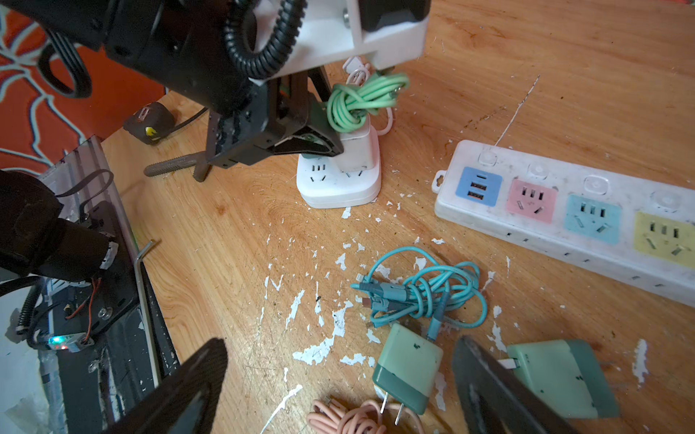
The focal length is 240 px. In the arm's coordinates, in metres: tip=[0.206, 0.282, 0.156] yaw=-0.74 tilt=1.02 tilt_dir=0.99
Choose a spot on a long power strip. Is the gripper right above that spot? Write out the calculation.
Long power strip: pixel (614, 223)
Spot straight below the gripper: (377, 355)
Error right in the image ~ 0.196 m
Error up in the image ~ 0.082 m
Image right, in the arm's axes = (cos(yaw), sin(yaw)) = (cos(-0.74), sin(-0.74)) = (0.738, -0.674)
Image up, in the arm's axes = (-sin(yaw), cos(yaw)) = (0.674, 0.738)
Move = error right * image right + error up * image up = 0.196 * (0.738, -0.674) + 0.082 * (0.674, 0.738) = (0.200, -0.072) m
Goal = tip + move = (0.206, 0.282) + (0.200, -0.072) = (0.406, 0.210) m
Distance to move = sqrt(0.200**2 + (-0.072)**2) = 0.213 m
Lined up (within 0.02 m)? 0.213 >= 0.02, so no
